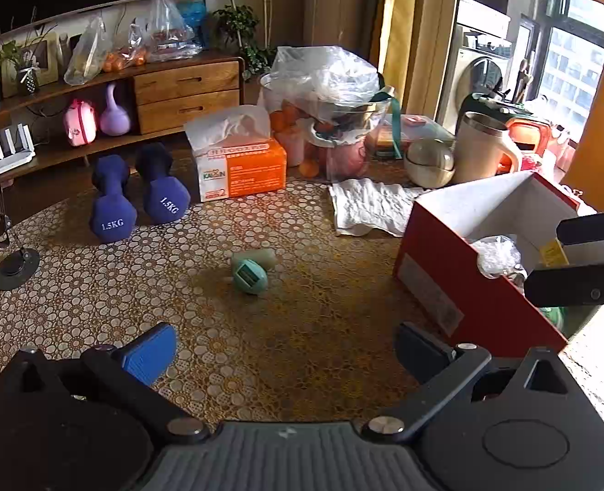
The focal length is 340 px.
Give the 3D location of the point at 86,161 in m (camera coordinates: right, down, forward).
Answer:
(-1.065, -0.417, 1.425)

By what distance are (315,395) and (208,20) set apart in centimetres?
182.7

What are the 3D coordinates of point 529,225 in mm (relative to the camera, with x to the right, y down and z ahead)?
(365, -30, 462)

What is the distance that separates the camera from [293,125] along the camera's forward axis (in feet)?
1.709

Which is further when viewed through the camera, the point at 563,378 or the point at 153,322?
the point at 153,322

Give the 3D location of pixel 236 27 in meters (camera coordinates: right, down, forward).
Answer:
(-0.310, -1.074, 1.424)

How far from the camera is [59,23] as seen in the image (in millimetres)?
1082

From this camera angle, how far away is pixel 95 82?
1.142 metres

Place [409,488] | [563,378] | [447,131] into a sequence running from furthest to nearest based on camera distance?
1. [447,131]
2. [563,378]
3. [409,488]

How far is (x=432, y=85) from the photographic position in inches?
61.37

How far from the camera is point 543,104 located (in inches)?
84.49

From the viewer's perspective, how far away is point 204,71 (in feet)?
4.500

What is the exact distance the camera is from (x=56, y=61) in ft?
3.891

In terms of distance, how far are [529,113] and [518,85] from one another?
2307mm

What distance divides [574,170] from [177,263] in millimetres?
1195

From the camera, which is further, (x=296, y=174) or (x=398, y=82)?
(x=398, y=82)

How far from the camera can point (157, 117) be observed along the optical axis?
1400mm

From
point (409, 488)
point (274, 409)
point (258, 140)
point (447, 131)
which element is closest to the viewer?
point (409, 488)

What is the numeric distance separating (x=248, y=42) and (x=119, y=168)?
1366mm

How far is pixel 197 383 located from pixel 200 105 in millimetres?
1474

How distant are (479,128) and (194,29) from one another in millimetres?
1575

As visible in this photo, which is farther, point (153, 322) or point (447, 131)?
point (447, 131)

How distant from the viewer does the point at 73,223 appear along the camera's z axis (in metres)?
0.430
